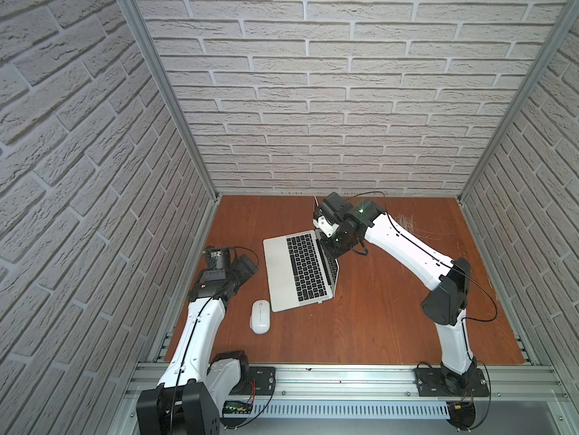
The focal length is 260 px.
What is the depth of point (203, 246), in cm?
106.4
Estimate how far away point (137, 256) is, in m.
0.767
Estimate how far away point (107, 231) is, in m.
0.655
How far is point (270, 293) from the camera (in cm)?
92.2
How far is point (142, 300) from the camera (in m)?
0.795
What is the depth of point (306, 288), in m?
0.932
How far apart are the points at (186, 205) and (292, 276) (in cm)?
51.2
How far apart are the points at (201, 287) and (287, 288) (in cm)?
39.0
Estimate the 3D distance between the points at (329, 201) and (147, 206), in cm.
57.4
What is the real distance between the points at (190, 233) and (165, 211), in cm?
19.2
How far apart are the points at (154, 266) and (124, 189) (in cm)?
26.8
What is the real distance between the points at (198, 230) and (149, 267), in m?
0.345
